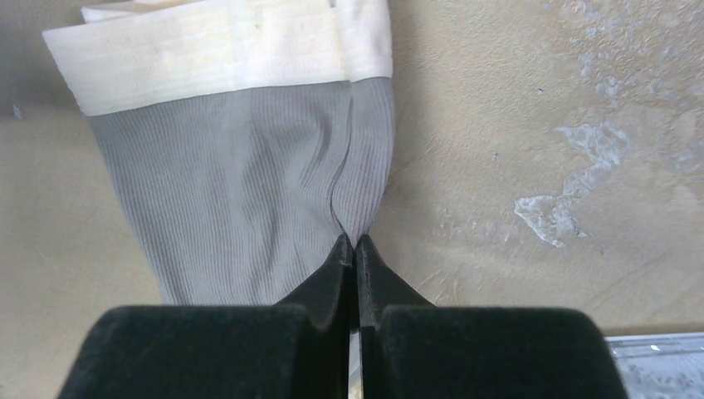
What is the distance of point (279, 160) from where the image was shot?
16.5 centimetres

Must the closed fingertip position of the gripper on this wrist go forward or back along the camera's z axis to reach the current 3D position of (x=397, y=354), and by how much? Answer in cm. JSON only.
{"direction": "back", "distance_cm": 11.7}

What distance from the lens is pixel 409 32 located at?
14.9 cm

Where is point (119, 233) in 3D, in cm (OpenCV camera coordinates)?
(-13.6, 1.6, 20.2)

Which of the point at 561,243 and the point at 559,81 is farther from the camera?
the point at 561,243

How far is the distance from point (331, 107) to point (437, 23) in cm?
5.5

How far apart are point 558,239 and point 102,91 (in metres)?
0.222

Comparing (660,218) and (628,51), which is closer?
(628,51)

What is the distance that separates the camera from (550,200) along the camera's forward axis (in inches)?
6.58

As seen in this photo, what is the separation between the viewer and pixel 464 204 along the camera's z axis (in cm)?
17.2

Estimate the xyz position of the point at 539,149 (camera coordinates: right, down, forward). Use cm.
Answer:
(8.0, -2.5, 15.9)

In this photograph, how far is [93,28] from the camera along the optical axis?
147 mm

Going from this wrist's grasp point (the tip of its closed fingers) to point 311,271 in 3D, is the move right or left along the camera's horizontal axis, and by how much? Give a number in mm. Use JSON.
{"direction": "left", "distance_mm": 22}

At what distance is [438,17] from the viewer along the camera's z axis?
145 mm

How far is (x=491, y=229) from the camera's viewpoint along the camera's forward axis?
0.576 ft

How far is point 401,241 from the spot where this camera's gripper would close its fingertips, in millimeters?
41

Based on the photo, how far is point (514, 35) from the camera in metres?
0.145

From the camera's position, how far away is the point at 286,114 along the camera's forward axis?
15.5cm

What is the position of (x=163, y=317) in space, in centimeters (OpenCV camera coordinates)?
(-1.8, 1.0, 3.3)

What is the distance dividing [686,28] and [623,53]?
0.071ft

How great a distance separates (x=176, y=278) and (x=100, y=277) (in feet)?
0.178

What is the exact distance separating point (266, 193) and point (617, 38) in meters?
0.162

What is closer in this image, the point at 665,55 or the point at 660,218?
the point at 665,55

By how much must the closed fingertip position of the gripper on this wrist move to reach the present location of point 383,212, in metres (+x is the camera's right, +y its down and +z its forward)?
(0.014, -0.012, 0.029)
